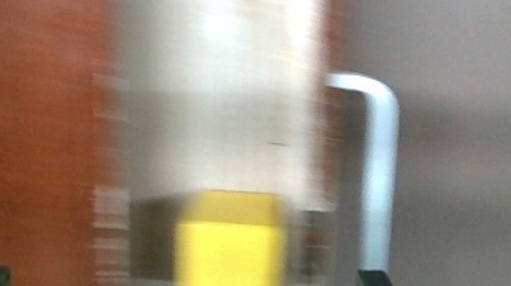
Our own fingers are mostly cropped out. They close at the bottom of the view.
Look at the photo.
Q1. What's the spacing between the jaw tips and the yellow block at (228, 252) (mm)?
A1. 147

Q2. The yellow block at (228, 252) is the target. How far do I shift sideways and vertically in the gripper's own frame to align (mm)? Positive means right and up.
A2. (14, -50)

